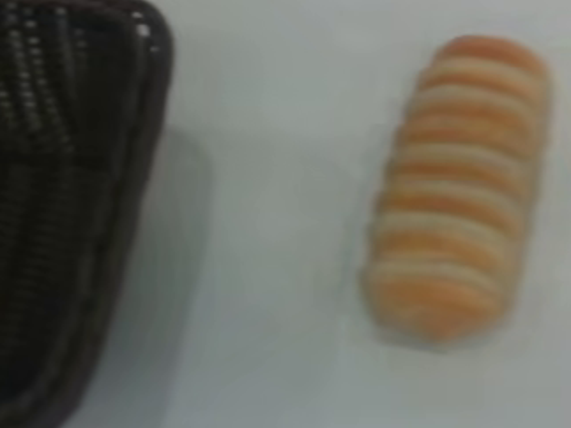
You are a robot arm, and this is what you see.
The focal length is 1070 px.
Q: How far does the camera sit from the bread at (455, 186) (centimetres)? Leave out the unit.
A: 44.0
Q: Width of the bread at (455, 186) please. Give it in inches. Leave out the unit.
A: 2.5
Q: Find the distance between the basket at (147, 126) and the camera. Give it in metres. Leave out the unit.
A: 0.400
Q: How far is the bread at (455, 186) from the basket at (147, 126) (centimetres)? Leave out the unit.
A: 13.1
